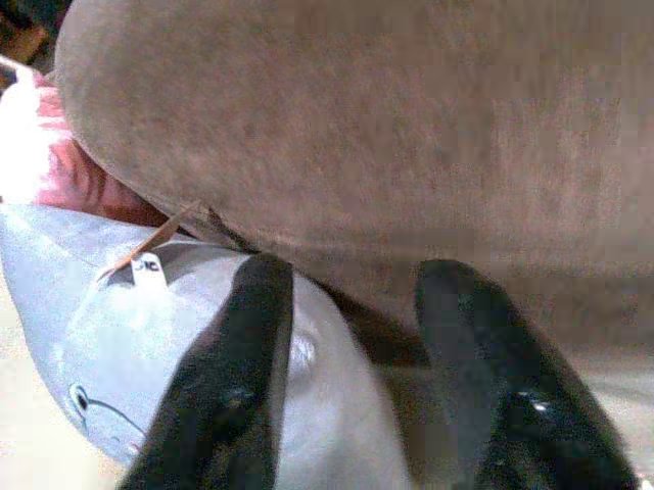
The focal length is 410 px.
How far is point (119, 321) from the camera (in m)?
0.195
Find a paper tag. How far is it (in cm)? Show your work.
Position in the image: (146, 260)
Edge pixels: (144, 253), (151, 288)
Size in the image = √((151 − 144)² + (288 − 253)²) = 36 px
True size ≈ 1.8 cm
Depth = focal length × true size ÷ size in the image = 410 × 1.8 ÷ 36 = 20.5 cm
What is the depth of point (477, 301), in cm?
7.4
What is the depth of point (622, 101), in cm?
12.0
